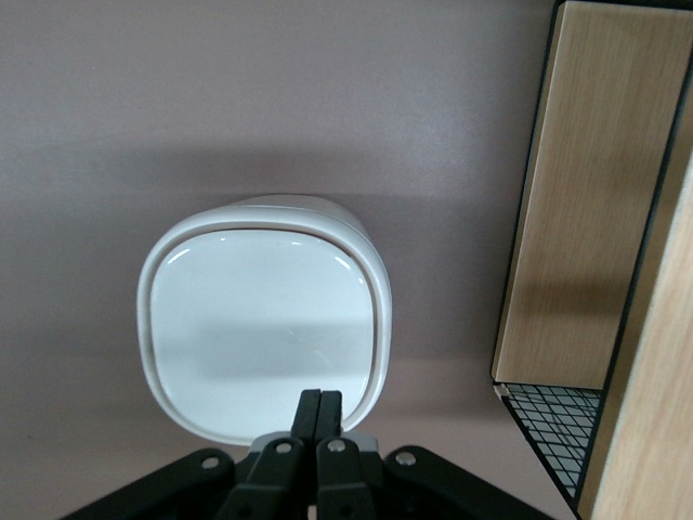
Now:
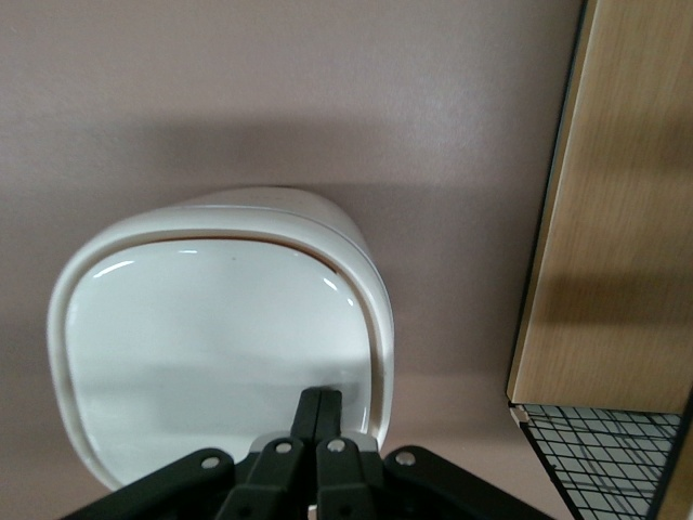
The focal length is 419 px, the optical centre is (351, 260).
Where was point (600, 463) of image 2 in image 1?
[568, 428]
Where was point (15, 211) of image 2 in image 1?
[81, 213]
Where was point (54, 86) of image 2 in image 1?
[121, 112]
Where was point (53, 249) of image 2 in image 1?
[110, 245]
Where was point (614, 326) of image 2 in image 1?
[580, 315]
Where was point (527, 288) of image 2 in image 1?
[507, 283]
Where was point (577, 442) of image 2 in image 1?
[549, 411]
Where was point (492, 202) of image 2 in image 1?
[476, 210]
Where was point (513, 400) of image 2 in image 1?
[496, 379]
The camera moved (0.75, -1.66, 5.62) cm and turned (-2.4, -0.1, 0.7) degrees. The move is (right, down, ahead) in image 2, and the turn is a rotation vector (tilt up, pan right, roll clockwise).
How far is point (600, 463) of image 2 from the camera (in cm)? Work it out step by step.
Same point in image 1: (568, 428)
Lens distortion: small
Corrected for the turn = (568, 428) rotated by (2.4, 0.1, -0.7) degrees = (567, 405)
Disparity in y = 405 - 463 = -58 px
Pixels from centre = 405 - 260 = 145 px
Depth = (focal length · move down - pixels from centre · move ahead) / disparity = (419 · (-1.66) - 145 · 5.62) / (-58) = (-695.54 - 814.9) / (-58) = -1510.44 / (-58) = 26.0 cm
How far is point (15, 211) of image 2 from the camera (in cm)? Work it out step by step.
Same point in image 1: (81, 213)
Lens distortion: small
Corrected for the turn = (81, 213) rotated by (2.4, 0.1, -0.7) degrees = (80, 199)
Disparity in x = 80 - 15 = 65 px
Pixels from centre = 80 - 351 = -271 px
Depth = (focal length · move right - pixels from centre · move ahead) / disparity = (419 · 0.75 - (-271) · 5.62) / 65 = (314.25 - (-1523.02)) / 65 = 1837.27 / 65 = 28.3 cm
